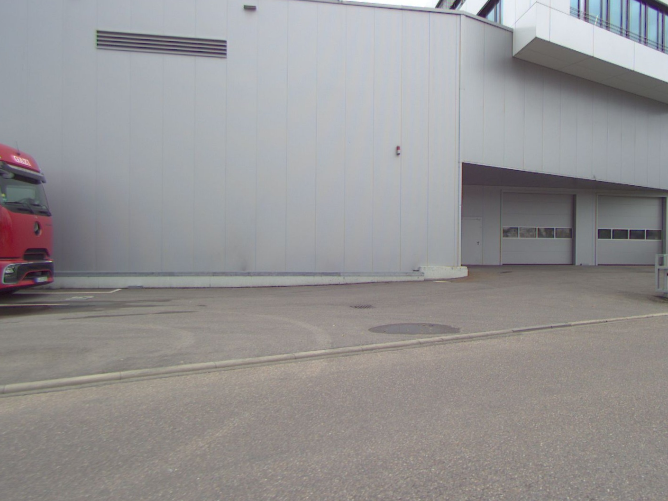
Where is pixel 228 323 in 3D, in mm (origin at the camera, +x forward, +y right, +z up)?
(7957, -1752, -1165)

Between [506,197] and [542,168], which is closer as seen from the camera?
[542,168]

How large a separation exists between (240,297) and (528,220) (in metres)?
16.8

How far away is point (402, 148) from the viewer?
53.7 ft

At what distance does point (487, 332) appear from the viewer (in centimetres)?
755

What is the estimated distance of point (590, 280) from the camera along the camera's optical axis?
46.8 feet

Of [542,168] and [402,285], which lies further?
[542,168]

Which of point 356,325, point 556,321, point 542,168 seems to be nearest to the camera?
point 356,325

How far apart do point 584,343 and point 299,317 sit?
4698mm

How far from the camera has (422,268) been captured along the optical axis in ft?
53.6

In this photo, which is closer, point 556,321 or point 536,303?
point 556,321

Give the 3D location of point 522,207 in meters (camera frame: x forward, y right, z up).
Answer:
(23.19, 9.60, 2.10)

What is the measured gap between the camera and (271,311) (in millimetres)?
9490

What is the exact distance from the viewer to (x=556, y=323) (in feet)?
27.3

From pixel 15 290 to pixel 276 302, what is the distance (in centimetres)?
805

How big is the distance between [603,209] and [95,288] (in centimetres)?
2340

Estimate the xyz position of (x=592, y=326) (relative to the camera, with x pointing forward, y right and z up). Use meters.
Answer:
(8.13, 4.66, -1.32)

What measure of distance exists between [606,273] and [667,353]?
1088 centimetres

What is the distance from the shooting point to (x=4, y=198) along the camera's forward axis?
38.5ft

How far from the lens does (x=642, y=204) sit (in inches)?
942

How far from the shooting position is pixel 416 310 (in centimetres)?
949

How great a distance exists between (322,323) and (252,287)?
259 inches

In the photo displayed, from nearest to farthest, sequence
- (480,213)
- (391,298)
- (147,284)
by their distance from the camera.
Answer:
1. (391,298)
2. (147,284)
3. (480,213)
